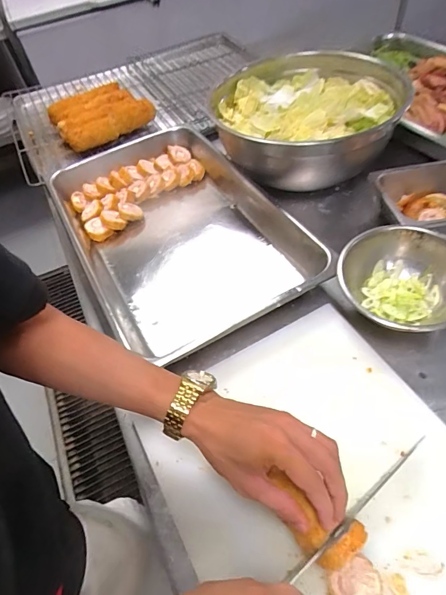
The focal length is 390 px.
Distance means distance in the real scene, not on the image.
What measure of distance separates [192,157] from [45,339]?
62.6 cm

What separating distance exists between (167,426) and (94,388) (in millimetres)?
80

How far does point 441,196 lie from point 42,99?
1.127 metres

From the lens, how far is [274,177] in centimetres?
71.2

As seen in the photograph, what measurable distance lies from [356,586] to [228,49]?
137.6 centimetres

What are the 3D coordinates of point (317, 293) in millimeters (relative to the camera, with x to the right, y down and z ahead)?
(144, -6, 601)

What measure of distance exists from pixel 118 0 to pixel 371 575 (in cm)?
213.5

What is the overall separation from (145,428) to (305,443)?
214 millimetres

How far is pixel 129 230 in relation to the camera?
74.4cm

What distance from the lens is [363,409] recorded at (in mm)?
473

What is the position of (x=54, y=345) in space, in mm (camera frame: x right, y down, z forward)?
(-161, 46, 375)

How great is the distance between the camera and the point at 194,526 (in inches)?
16.44

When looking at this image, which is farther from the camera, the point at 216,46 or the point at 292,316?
the point at 216,46

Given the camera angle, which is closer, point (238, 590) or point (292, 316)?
point (238, 590)

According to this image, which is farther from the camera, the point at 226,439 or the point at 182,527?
the point at 182,527

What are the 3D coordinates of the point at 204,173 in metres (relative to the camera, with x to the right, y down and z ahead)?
(-0.039, -0.265, 0.838)

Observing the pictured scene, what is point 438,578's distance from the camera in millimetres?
358

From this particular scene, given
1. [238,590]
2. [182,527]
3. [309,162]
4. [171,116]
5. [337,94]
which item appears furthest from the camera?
[171,116]

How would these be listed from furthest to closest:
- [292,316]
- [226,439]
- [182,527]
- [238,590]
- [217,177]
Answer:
[217,177], [292,316], [182,527], [226,439], [238,590]

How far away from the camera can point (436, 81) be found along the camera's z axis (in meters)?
0.837

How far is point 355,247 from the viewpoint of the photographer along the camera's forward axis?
0.583 metres

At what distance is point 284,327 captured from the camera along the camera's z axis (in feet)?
1.836

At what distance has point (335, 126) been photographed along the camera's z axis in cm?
70.7
